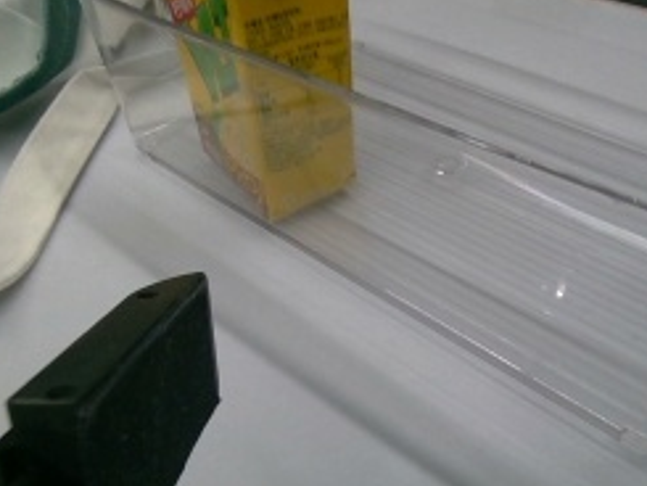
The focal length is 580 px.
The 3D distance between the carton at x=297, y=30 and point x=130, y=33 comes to 6.9 cm.
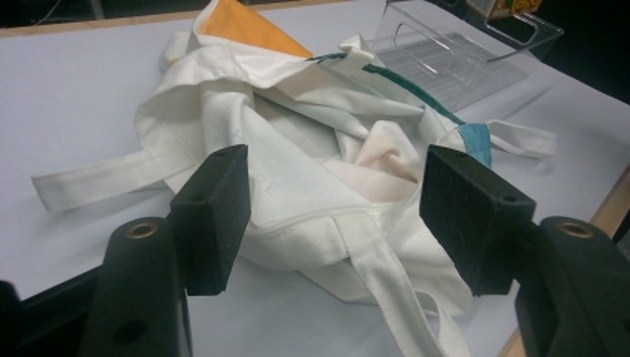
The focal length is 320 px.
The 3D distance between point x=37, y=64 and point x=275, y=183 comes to 29.9 cm.
